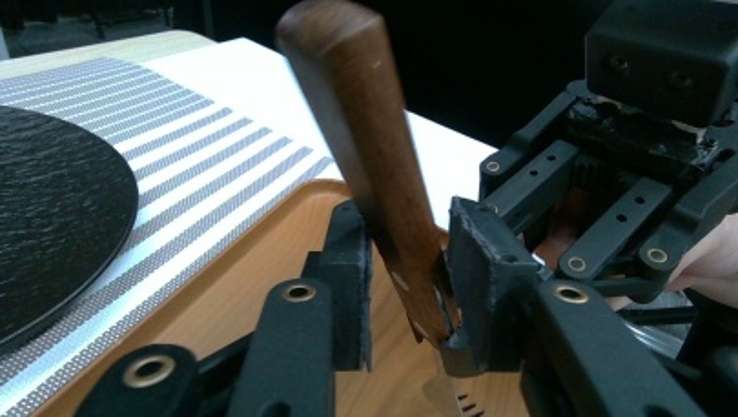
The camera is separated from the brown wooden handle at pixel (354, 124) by 2.9 inches.
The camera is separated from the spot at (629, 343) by 2.2 inches.
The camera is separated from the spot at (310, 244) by 10.8 inches.
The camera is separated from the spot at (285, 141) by 14.6 inches.
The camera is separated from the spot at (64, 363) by 7.2 inches.
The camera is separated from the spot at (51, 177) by 9.7 inches.
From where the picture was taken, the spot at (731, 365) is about 2.2 inches away.
